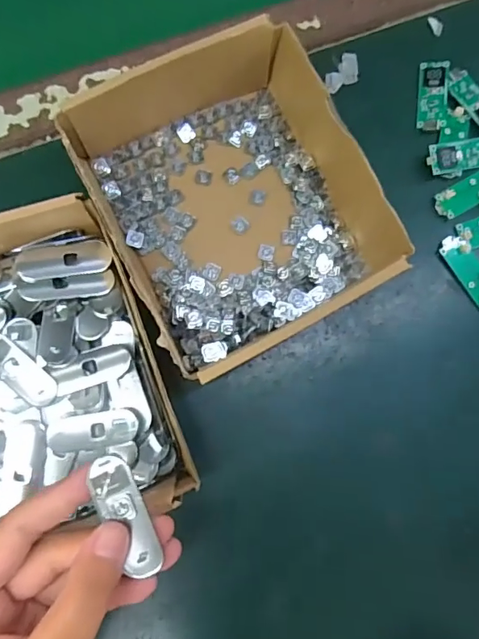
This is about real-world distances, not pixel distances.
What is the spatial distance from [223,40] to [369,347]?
0.200 meters

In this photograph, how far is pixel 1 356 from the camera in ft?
0.845

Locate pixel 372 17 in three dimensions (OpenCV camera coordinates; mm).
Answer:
(95, -215, 341)

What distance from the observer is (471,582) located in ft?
0.974

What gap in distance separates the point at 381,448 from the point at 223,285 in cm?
14.4

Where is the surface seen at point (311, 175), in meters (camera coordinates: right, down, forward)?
(0.047, -0.094, 0.312)

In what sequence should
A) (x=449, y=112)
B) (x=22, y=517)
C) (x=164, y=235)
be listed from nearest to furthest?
(x=22, y=517)
(x=164, y=235)
(x=449, y=112)

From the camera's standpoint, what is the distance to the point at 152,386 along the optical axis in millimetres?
259

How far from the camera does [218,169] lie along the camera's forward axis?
0.310 m

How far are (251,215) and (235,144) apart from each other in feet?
0.158

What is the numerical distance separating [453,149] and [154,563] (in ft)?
0.994

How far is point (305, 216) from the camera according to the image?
308 millimetres

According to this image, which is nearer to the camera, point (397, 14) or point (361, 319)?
point (361, 319)

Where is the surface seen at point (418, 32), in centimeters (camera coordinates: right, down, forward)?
(12.8, -20.4, 34.1)

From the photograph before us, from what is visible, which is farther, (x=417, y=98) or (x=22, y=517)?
(x=417, y=98)

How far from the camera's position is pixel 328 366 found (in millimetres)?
303

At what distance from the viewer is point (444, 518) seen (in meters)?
0.302

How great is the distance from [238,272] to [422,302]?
0.123m

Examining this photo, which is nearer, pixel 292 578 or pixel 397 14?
pixel 292 578

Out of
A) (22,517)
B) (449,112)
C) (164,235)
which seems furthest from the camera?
(449,112)

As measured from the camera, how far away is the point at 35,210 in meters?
0.243

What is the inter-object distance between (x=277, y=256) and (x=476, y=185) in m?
0.147

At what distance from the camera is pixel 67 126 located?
0.870 feet
